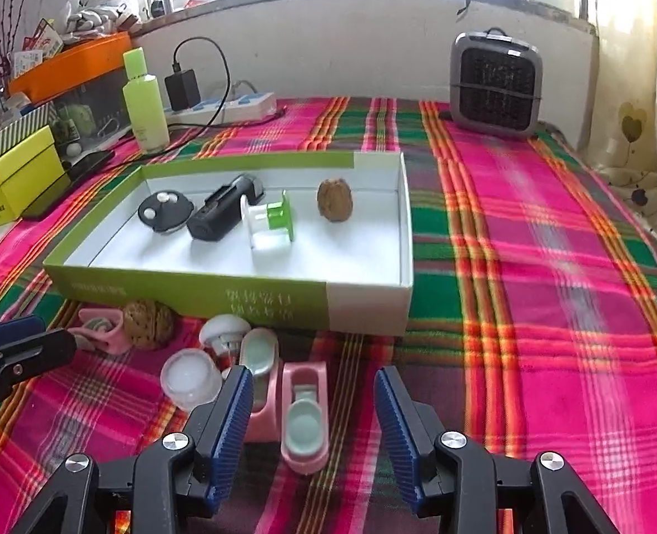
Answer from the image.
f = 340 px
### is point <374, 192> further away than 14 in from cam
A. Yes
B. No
B

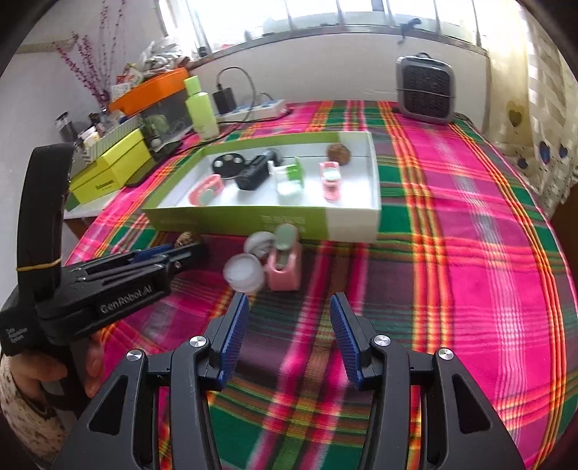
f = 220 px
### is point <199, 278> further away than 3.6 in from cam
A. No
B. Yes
B

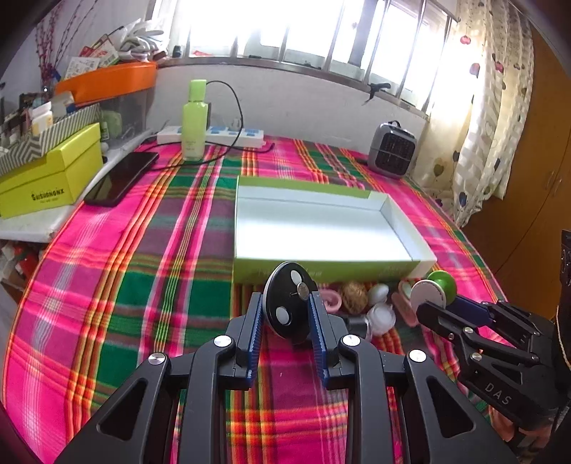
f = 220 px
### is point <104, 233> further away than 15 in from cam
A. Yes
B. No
B

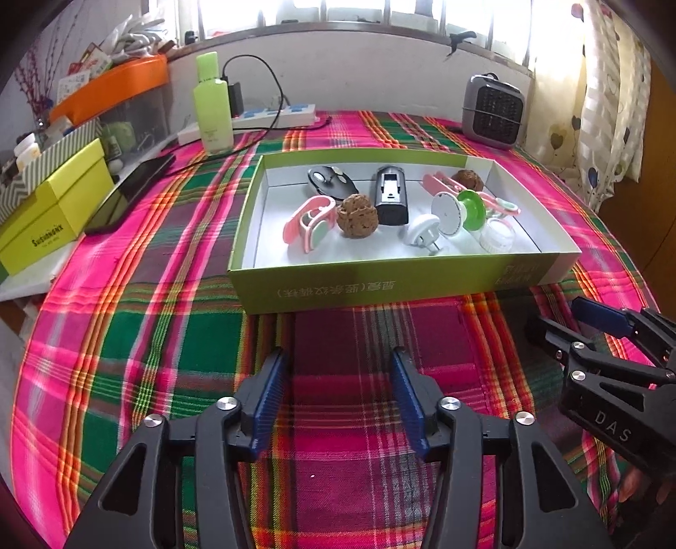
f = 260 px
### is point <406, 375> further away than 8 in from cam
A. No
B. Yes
A

